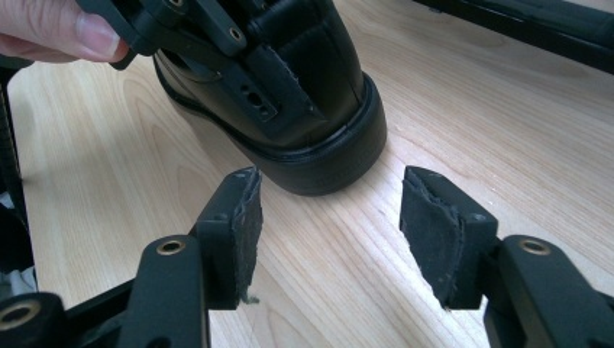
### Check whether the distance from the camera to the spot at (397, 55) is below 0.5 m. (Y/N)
Y

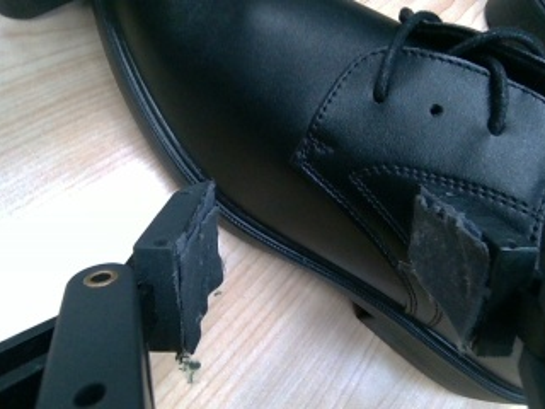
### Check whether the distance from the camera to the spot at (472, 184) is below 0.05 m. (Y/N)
N

